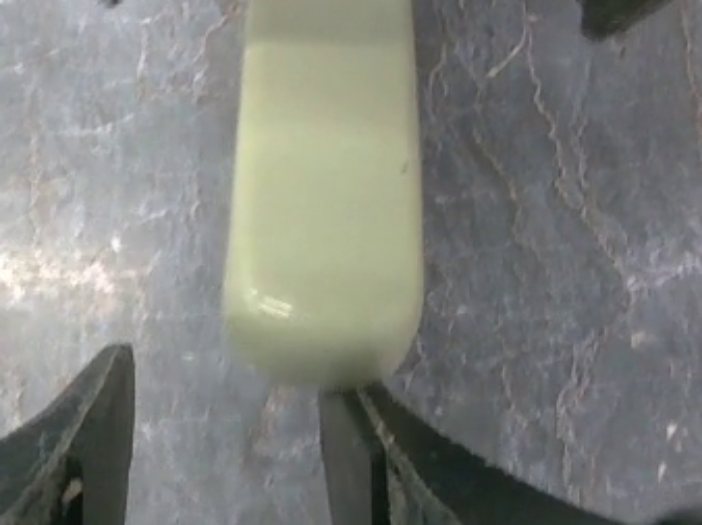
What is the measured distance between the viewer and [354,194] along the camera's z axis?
11.8 centimetres

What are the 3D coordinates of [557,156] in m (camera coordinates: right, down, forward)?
(0.048, -0.025, 0.202)

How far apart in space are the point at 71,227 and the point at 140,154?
25mm

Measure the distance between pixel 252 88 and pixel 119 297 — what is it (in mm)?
88

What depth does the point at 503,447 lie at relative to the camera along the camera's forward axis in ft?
0.693

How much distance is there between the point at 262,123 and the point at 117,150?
80 mm

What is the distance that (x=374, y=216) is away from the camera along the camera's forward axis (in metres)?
0.117

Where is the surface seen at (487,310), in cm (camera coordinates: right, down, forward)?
(3.3, 1.2, 20.6)

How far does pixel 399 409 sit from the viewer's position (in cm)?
11.5

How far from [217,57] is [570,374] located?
0.116 meters

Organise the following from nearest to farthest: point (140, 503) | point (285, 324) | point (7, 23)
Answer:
point (285, 324), point (7, 23), point (140, 503)

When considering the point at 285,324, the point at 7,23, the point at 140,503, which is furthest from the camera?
the point at 140,503

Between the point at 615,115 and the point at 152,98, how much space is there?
110 millimetres

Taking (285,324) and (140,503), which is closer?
(285,324)

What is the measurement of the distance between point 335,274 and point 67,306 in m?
0.106

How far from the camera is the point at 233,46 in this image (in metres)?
0.190

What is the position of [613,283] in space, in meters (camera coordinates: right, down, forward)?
(0.063, 0.005, 0.208)

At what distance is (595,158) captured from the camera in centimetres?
20.3

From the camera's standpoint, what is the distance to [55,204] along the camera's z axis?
190mm

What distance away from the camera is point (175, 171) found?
0.192 metres

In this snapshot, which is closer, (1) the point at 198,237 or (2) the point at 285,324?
(2) the point at 285,324

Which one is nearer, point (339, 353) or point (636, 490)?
point (339, 353)

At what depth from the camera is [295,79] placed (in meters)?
0.127
